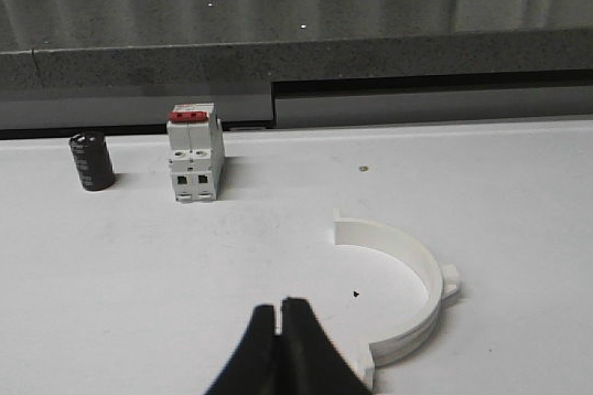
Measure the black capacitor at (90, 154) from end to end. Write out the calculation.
Actual size ~ 5.1 cm
Edge pixels: (84, 133), (100, 189)
Apparent size = sqrt((100 - 84)**2 + (189 - 133)**2) = 58 px
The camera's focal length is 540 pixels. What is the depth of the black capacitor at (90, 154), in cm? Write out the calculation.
Distance from the camera = focal length * actual size / apparent size = 540 * 5.1 / 58 = 47.5 cm
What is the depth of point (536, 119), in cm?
56.1
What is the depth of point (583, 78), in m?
0.551
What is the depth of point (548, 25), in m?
0.504
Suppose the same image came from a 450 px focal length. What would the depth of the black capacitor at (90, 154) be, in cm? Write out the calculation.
Distance from the camera = focal length * actual size / apparent size = 450 * 5.1 / 58 = 39.6 cm
